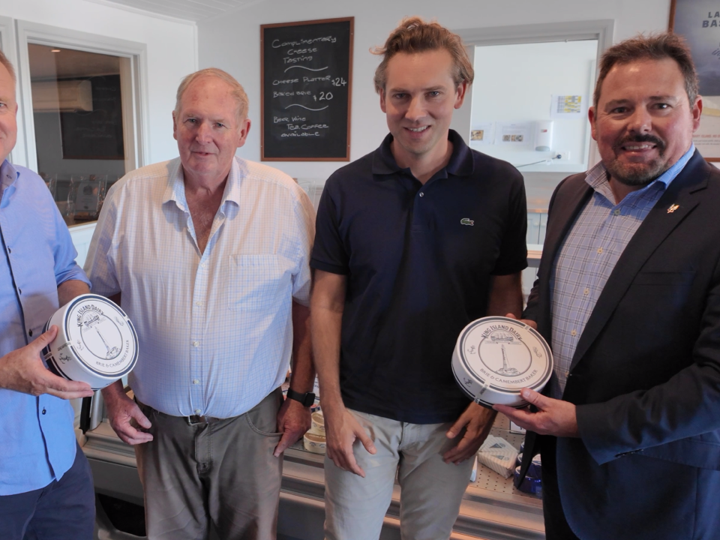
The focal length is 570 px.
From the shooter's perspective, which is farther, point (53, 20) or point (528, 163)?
point (528, 163)

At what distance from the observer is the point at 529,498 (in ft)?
5.40

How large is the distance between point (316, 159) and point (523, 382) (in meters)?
3.09

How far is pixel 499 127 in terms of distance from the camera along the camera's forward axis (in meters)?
6.16

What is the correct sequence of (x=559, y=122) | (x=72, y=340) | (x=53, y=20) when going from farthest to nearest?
(x=559, y=122), (x=53, y=20), (x=72, y=340)

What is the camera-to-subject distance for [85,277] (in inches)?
56.5

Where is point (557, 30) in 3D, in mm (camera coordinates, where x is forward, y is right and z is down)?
(3477, 1153, -1409)

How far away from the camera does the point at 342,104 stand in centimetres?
395

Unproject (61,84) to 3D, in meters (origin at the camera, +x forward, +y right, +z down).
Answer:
(3.32, -1.80, -1.12)

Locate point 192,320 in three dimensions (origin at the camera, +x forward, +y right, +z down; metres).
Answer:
(1.40, -0.42, 0.13)

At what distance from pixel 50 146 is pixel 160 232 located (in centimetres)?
234

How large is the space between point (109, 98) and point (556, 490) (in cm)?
355

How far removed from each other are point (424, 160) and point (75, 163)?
2.89 meters

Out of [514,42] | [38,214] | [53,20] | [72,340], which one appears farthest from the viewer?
[514,42]

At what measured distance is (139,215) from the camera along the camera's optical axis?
146 cm

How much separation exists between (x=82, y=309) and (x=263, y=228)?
49cm

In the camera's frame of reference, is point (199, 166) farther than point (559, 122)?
No

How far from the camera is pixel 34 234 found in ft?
4.25

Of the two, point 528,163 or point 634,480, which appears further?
point 528,163

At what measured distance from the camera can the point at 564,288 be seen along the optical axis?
1316 mm

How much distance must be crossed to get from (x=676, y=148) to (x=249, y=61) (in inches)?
137

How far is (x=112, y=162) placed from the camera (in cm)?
377

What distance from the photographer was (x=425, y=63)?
1311 mm
